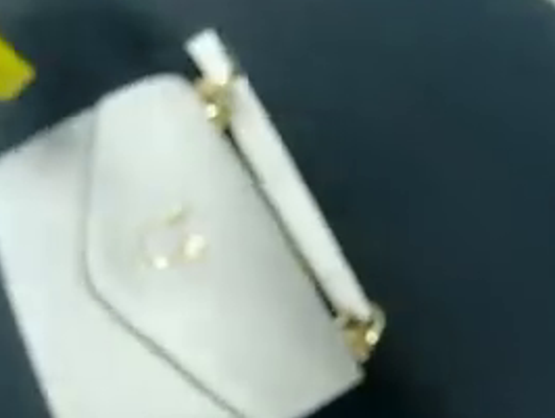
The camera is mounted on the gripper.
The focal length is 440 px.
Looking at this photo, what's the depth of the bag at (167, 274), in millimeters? Around 190 millimeters.
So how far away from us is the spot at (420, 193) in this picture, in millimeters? Around 254 millimeters.
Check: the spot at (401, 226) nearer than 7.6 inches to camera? No.
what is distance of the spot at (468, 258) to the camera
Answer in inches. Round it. Around 9 inches.
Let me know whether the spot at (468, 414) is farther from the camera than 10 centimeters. Yes.
